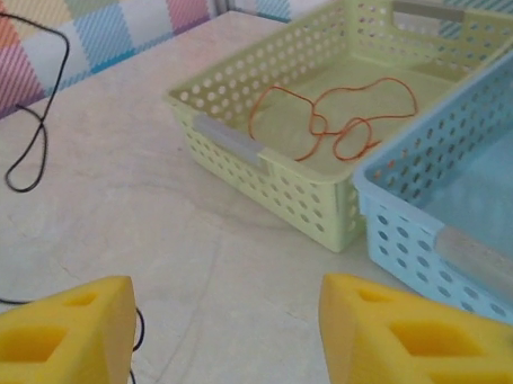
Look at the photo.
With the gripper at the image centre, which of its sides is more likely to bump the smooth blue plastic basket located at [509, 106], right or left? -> Right.
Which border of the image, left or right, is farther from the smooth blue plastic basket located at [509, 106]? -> Left.
